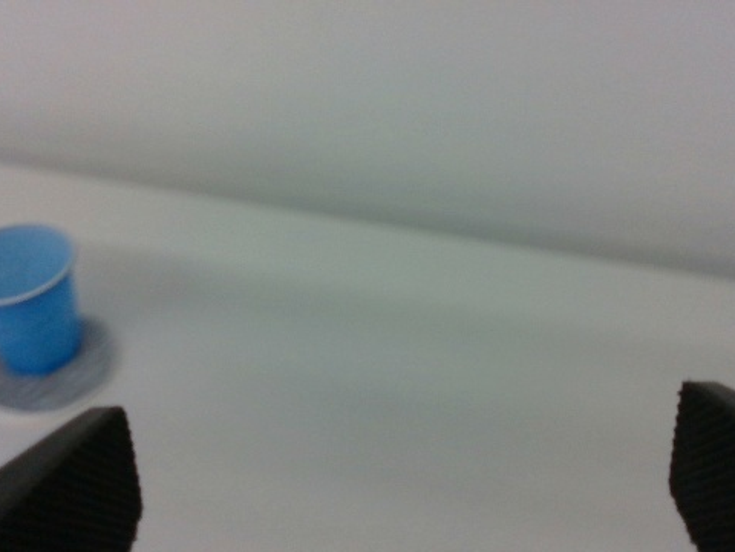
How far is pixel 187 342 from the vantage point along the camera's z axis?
487 mm

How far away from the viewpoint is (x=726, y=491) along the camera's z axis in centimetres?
10.2

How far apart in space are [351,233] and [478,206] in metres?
0.134

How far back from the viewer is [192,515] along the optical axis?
1.276 ft

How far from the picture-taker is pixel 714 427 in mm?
104

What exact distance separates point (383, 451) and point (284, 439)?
63 millimetres

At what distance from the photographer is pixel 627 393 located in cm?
48.2

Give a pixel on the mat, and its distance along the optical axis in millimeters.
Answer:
(84, 368), 463 millimeters

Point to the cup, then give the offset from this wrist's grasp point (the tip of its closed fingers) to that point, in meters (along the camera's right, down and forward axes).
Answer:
[23, 296], offset (-0.208, -0.021, 0.287)

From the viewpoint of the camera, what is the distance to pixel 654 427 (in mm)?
461

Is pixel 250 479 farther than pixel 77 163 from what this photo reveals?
No

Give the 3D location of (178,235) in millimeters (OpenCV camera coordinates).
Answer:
(-157, -34, 578)

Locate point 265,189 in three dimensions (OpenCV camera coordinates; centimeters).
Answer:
(-10.0, -8.5, 67.9)

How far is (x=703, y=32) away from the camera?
51.9cm

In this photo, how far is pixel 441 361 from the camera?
0.494 metres

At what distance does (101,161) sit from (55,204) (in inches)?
4.16

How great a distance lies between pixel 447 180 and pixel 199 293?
25.2cm

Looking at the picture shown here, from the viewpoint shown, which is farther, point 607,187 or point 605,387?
point 607,187

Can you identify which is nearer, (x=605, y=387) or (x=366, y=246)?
(x=605, y=387)
